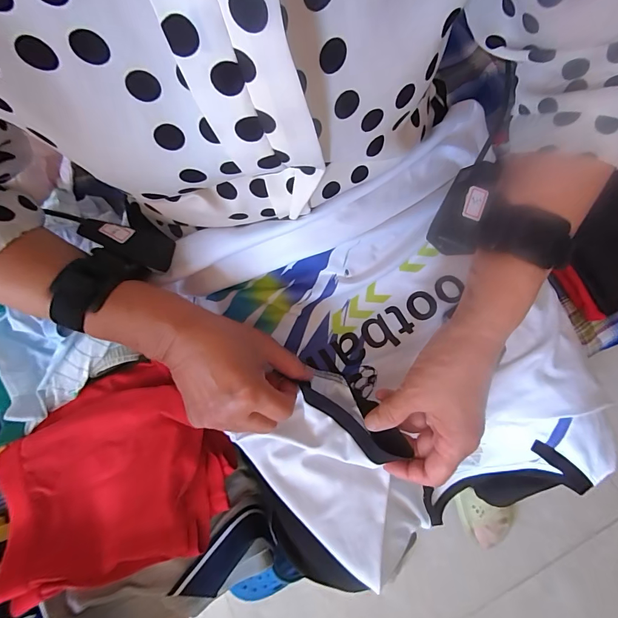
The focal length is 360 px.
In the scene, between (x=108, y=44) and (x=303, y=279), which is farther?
(x=303, y=279)

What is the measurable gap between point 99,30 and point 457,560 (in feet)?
3.17

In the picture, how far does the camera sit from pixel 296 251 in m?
0.31

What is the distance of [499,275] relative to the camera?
23.9 centimetres

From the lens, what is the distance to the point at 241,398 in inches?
11.08

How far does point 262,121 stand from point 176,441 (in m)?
0.34

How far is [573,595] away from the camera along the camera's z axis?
709 mm

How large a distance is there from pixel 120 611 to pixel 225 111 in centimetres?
47.8

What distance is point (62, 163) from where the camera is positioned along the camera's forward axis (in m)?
0.51

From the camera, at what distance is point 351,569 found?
0.31 metres

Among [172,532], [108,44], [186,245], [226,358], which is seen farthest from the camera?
[172,532]

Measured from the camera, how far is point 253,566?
395 mm

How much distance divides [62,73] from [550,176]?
0.29m

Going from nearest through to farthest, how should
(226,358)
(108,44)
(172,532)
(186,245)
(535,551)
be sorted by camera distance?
(108,44)
(226,358)
(186,245)
(172,532)
(535,551)

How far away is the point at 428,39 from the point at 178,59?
135 millimetres

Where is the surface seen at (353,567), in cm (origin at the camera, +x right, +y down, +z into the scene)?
(3.9, 21.0, 31.4)

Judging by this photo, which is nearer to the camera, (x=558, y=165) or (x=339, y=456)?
(x=558, y=165)

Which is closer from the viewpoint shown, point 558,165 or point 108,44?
point 108,44

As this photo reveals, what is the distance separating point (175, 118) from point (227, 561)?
395 millimetres

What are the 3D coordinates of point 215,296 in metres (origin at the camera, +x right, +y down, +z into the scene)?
(-0.088, -0.015, 0.356)

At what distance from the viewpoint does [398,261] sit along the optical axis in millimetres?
358

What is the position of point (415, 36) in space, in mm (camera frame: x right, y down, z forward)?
(58, -150, 178)

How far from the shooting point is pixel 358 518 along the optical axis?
326 mm
